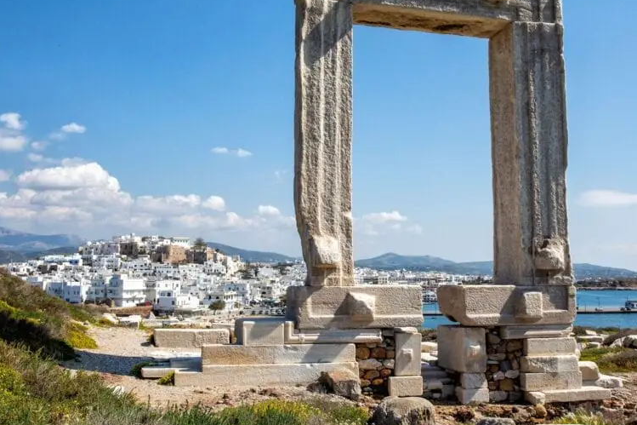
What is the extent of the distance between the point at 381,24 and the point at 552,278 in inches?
184

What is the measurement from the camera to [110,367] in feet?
33.8

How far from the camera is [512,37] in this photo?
1025 cm

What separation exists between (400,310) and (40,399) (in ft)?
16.7

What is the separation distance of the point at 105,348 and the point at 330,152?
24.4 ft

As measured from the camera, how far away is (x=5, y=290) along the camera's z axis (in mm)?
16773

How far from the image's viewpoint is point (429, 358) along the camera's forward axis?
35.8ft

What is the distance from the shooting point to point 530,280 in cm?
1000

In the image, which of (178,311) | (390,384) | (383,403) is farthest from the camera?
(178,311)

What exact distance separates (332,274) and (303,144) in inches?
71.8

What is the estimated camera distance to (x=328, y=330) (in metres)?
9.01

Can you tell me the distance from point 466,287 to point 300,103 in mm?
3472

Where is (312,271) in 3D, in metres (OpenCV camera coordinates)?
(-0.08, 0.79, 9.07)

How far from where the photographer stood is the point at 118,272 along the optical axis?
78.6m

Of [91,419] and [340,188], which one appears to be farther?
[340,188]

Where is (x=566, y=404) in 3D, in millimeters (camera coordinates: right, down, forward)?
(3512, 2702, 9524)

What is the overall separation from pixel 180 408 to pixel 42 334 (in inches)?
253

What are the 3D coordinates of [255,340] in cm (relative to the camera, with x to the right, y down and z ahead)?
(-82, 167, 884)

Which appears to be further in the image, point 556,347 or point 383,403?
point 556,347

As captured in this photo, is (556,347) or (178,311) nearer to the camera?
(556,347)

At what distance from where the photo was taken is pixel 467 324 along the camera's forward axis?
958 cm

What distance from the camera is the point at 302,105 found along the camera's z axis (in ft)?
30.2

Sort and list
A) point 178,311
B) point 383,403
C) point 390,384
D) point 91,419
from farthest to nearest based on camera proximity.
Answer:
point 178,311 → point 390,384 → point 383,403 → point 91,419
